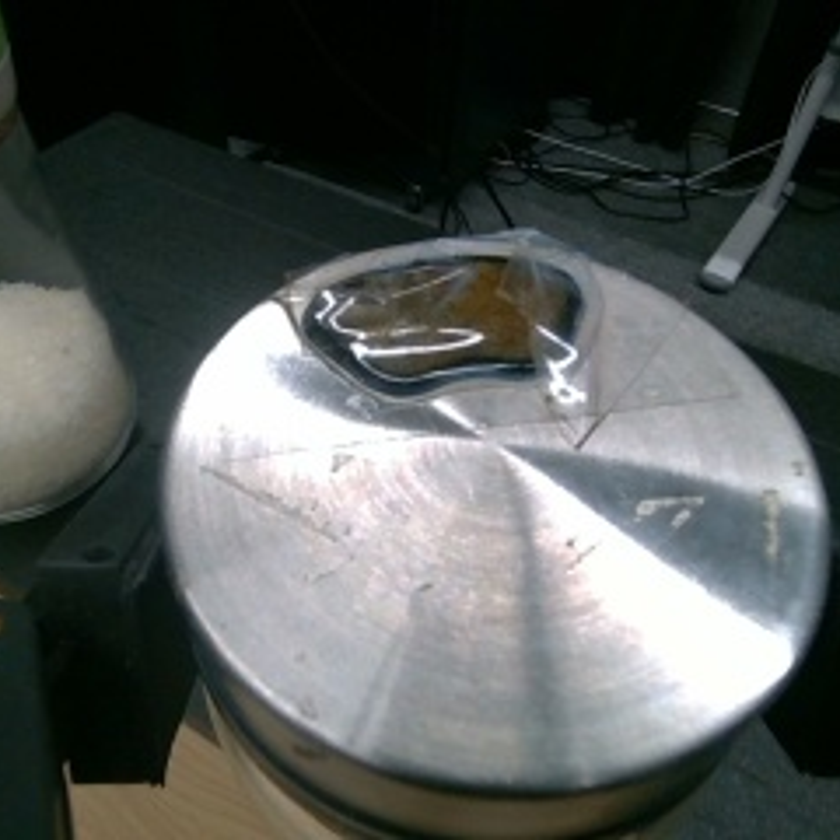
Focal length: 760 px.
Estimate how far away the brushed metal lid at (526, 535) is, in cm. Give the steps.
Real size: about 5.9 cm
Edge pixels: (166, 535), (827, 535)
Size in the image = 827 - 166 = 661 px
Distance = focal length * real size / size in the image = 760 * 5.9 / 661 = 6.8 cm
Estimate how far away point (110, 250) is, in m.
0.289
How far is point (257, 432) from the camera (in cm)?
7.5
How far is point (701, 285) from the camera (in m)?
1.700
